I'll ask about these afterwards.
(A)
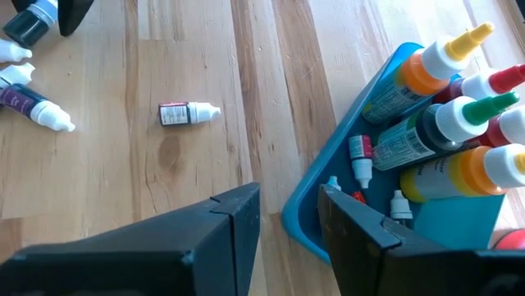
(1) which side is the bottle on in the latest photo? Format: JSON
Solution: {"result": "right"}
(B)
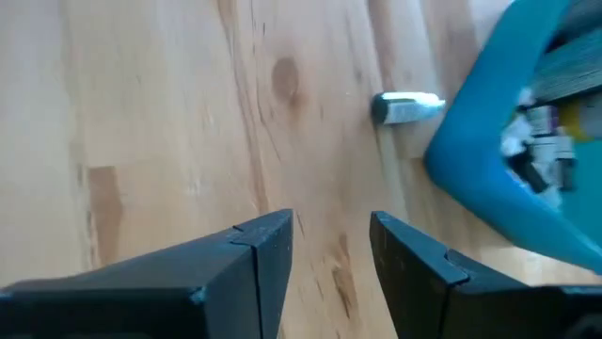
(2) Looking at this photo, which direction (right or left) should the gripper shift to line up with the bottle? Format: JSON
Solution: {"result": "right"}
